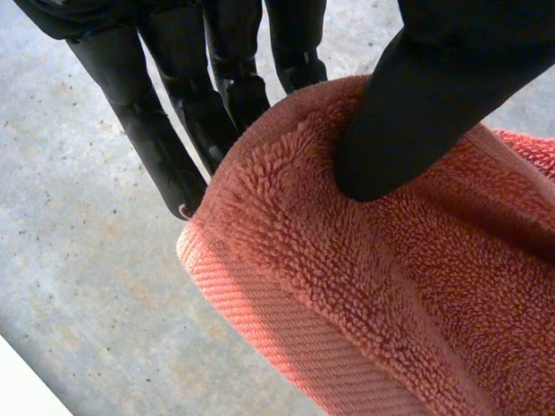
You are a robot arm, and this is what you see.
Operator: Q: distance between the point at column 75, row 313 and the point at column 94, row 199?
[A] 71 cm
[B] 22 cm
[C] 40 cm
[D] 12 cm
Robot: B
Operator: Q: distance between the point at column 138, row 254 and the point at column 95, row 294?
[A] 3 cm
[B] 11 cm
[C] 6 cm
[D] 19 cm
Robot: B
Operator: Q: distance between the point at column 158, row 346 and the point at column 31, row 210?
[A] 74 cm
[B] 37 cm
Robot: B
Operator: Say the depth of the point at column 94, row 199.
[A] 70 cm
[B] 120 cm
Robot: A
